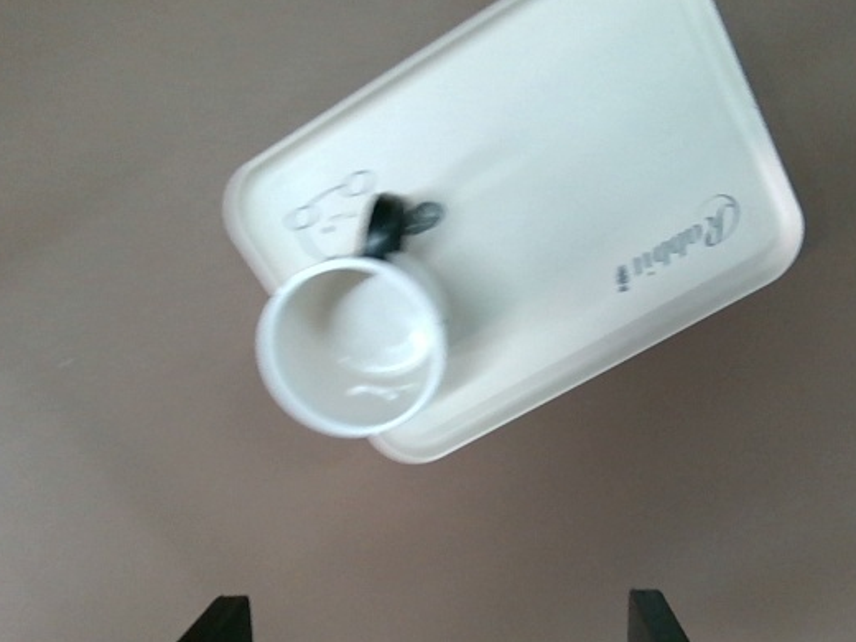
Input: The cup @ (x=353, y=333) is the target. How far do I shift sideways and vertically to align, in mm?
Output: left by 75, then up by 61
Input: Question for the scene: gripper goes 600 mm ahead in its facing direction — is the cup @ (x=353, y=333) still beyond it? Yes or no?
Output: No
